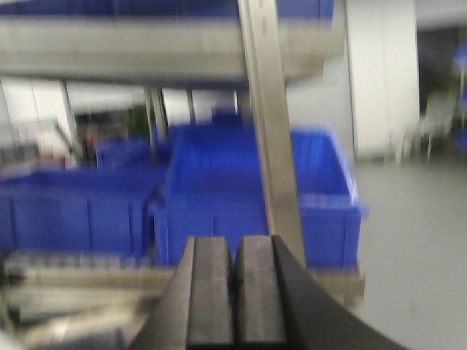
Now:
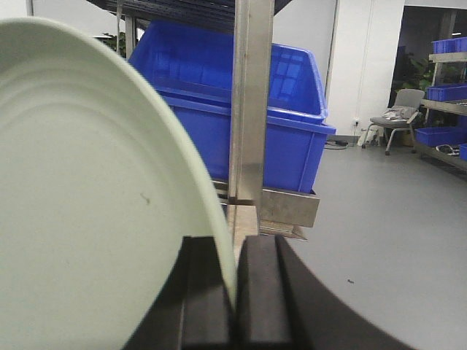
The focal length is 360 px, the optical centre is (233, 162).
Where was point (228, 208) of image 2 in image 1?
hidden
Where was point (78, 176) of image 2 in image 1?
out of view
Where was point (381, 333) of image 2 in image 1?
on the gripper
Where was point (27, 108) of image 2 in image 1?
out of view
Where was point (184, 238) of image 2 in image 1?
out of view
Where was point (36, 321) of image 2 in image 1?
out of view
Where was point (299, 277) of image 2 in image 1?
on the gripper
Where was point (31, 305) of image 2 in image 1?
out of view
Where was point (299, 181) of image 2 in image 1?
[343, 265]
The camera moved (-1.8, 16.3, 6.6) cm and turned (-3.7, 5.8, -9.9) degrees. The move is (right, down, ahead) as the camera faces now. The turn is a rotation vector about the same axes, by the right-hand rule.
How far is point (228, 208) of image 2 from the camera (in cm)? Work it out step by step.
In image 1: hidden, so can't triangulate
Estimated depth ≈ 65.5 cm
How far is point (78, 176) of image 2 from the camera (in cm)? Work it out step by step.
In image 1: out of view, so can't triangulate
Estimated depth ≈ 15.2 cm
